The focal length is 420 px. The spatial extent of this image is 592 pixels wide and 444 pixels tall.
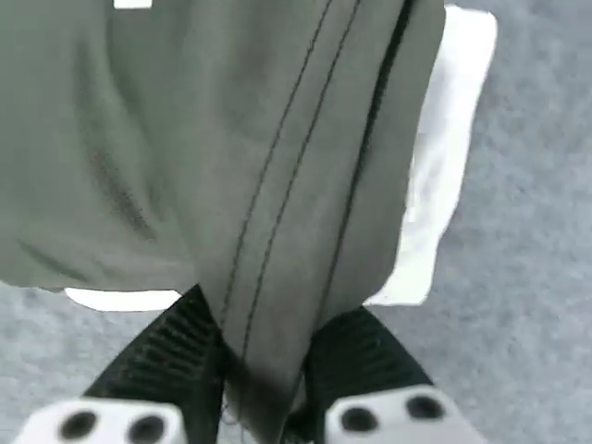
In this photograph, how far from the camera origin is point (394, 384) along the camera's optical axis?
8.5 centimetres

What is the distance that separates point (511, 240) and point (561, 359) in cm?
8.8

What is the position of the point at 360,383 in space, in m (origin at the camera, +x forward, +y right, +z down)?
(0.086, 0.014, 0.034)

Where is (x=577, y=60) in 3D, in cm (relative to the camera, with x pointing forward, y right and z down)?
(19.8, 13.5, -7.4)

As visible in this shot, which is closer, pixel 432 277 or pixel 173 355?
pixel 173 355

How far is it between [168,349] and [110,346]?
15.2 centimetres

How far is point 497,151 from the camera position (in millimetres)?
213

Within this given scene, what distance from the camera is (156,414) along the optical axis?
0.074 m

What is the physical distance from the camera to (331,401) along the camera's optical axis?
8.2 centimetres

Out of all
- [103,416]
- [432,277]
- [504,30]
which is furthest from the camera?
[432,277]

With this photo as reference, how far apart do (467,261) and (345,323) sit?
14.5 cm

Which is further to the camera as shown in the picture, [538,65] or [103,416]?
[538,65]

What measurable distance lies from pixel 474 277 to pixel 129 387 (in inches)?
7.75

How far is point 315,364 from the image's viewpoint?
3.63 inches

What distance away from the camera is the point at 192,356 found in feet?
0.305

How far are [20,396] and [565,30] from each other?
1.101ft

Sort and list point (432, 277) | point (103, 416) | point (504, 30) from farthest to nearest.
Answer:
point (432, 277)
point (504, 30)
point (103, 416)

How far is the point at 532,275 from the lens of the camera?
0.754ft

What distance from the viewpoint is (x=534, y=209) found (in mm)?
218

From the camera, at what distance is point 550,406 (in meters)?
0.261

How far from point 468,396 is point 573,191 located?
0.131m

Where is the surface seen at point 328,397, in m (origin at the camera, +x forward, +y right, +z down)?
(0.083, 0.007, 0.035)

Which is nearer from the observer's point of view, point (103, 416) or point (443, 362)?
point (103, 416)
